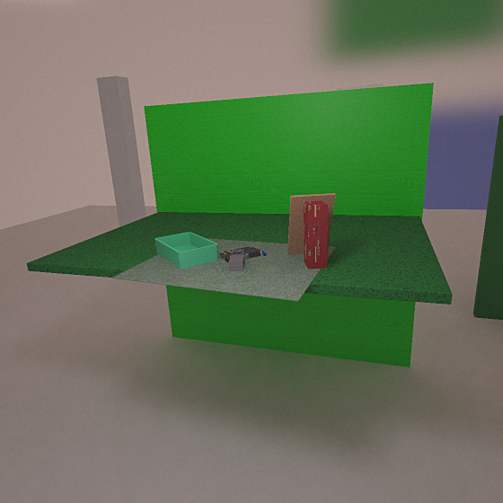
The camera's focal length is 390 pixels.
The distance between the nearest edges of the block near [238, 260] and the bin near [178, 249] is 6 cm.
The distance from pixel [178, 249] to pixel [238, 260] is 31 cm.
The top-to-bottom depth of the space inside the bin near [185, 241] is 4 cm.
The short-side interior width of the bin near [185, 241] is 12 cm.
